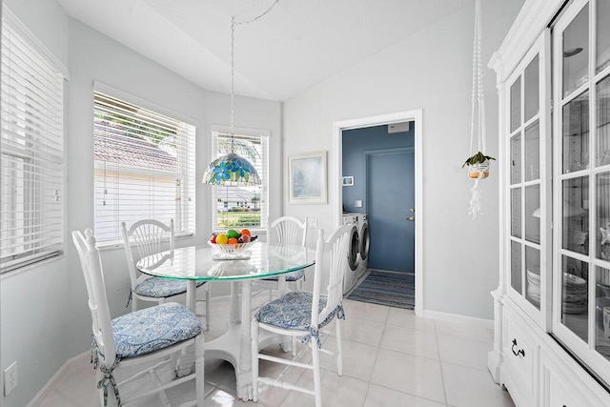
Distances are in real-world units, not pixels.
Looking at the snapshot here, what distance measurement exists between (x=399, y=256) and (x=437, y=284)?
164cm

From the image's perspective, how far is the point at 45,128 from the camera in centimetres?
179

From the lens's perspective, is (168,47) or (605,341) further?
(168,47)

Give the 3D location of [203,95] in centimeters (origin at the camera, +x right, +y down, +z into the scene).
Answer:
(-119, -126, 327)

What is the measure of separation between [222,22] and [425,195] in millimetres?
2373

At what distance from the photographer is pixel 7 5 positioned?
1.40 meters

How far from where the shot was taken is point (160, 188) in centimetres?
283

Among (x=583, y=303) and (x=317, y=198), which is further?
(x=317, y=198)

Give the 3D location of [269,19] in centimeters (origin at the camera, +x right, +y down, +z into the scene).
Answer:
(-29, -149, 226)

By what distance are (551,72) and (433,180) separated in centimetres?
157

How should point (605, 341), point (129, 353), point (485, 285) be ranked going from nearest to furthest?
point (605, 341)
point (129, 353)
point (485, 285)

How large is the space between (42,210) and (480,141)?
329cm

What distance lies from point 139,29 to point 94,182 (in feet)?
4.11

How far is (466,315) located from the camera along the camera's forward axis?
2621 mm

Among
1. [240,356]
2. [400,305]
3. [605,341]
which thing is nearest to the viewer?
[605,341]

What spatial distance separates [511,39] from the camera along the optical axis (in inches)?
59.9

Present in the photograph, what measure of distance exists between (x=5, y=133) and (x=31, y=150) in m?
0.19

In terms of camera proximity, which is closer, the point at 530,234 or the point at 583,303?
the point at 583,303

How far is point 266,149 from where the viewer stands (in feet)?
11.8

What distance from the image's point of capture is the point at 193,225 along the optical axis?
3.16 m

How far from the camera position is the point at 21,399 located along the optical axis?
1490 mm

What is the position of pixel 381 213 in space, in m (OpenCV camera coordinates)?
(1.23, 0.15, 4.46)

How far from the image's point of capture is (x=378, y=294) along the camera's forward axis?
11.3 feet
